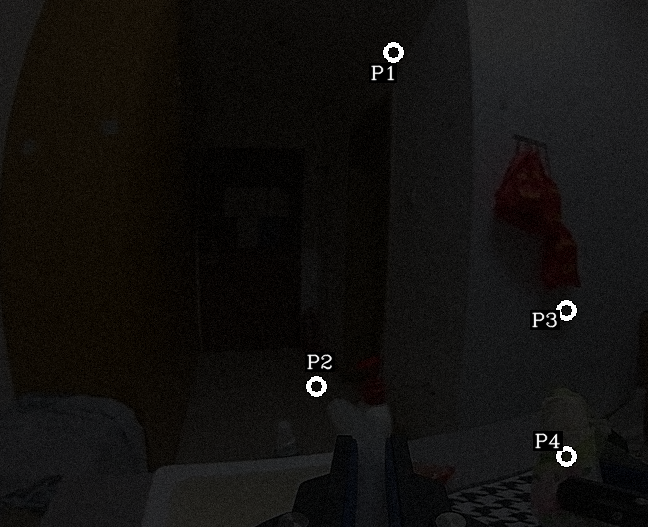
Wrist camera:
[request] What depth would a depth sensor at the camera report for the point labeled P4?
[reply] 0.16 m.
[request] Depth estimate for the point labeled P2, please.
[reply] 2.93 m.
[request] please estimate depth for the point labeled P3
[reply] 1.59 m.
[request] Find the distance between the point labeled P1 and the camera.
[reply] 2.22 m.
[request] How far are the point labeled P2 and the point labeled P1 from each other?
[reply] 2.47 m.
